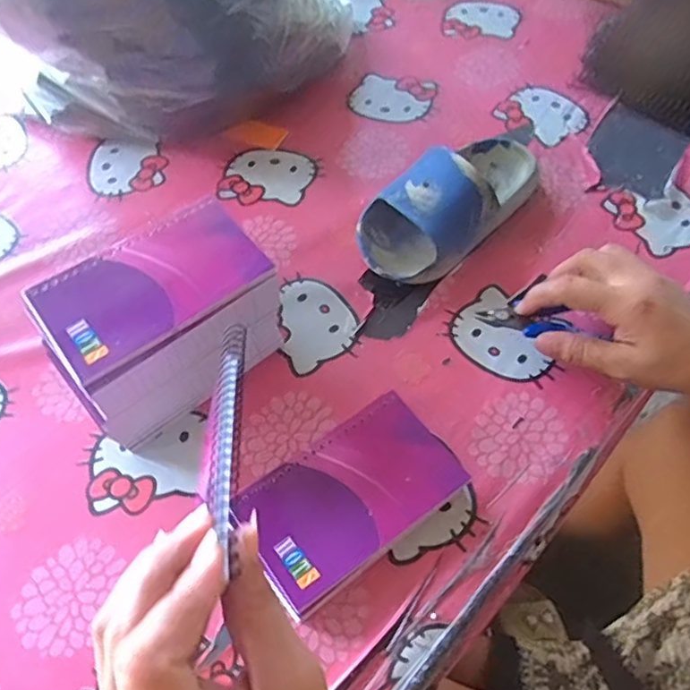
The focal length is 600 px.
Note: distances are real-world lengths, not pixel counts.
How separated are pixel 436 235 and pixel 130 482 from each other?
279 millimetres

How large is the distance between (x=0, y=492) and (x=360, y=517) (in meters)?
0.24

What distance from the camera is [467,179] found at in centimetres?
45.8

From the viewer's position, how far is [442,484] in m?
0.37

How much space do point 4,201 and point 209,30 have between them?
9.16 inches

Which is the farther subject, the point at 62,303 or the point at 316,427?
the point at 316,427

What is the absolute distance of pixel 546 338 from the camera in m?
0.41

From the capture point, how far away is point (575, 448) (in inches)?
15.45

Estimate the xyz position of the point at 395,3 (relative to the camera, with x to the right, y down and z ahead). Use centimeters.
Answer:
(5.6, -37.8, 70.1)

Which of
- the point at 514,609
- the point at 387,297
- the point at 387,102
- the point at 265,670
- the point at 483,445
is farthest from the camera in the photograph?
the point at 514,609

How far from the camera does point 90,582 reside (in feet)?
1.17

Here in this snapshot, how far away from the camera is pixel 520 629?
1044 millimetres

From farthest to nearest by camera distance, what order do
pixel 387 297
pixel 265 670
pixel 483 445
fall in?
pixel 387 297 > pixel 483 445 > pixel 265 670

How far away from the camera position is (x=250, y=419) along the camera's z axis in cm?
41.7

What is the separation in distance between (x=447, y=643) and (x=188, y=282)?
0.849 ft

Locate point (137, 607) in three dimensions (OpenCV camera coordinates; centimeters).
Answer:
(-6.5, 8.2, 18.3)

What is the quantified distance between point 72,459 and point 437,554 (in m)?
0.25

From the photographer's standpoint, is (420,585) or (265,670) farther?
(420,585)

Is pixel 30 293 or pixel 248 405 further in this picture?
pixel 248 405

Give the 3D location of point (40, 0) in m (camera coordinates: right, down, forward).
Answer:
(-0.225, -0.254, 0.468)

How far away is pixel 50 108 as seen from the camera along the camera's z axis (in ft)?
1.85

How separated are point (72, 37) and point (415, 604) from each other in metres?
0.48

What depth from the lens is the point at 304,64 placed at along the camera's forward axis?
0.58 m
